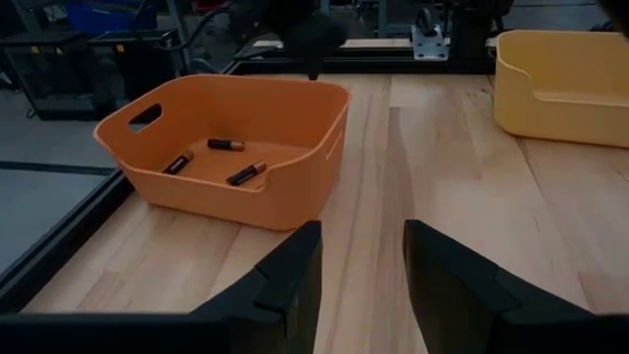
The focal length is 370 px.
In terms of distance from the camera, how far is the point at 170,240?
31.0 cm

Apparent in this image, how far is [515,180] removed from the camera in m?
0.335

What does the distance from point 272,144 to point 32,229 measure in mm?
1747

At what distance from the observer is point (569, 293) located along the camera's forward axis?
236 millimetres

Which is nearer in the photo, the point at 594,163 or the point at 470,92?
the point at 594,163

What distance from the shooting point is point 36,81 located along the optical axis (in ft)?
8.042

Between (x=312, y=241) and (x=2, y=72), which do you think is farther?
(x=2, y=72)

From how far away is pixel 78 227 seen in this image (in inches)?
12.19

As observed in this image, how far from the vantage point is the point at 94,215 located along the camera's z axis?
0.327m

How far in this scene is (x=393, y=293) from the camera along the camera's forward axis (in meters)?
0.250

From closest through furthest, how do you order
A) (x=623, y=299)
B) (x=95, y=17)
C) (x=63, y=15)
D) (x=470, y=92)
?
1. (x=623, y=299)
2. (x=470, y=92)
3. (x=95, y=17)
4. (x=63, y=15)

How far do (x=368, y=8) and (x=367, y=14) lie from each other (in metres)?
0.053

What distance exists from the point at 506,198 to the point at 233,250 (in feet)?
0.779

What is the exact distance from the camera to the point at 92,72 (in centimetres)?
238.3

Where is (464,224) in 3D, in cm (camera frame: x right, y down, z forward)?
(12.3, 3.9, 29.5)

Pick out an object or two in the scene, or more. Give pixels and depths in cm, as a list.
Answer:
- orange bin (227, 160): 39.8 cm

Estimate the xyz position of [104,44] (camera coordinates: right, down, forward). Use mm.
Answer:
(-1236, -781, 2174)

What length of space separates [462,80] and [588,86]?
0.155m
